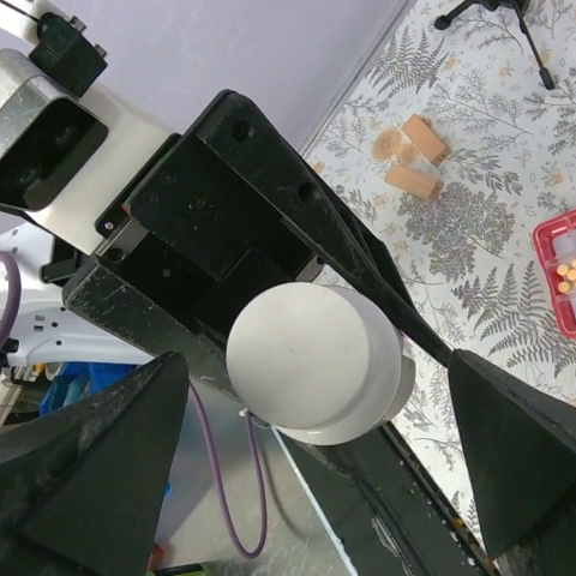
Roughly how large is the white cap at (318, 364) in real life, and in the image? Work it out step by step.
Real size ≈ 4.8 cm
Edges: (274, 286), (358, 434)
Size in pixels = sqrt((358 - 274)^2 + (434 - 286)^2) = 170 px
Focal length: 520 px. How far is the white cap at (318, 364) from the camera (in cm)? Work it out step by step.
Distance = focal length * real size / size in pixels = 520 * 4.8 / 170 = 14.7 cm
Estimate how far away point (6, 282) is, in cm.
35.2
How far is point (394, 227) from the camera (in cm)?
63.2
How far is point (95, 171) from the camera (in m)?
0.190
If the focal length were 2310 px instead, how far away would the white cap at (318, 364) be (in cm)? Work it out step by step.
Distance = focal length * real size / size in pixels = 2310 * 4.8 / 170 = 65.2 cm
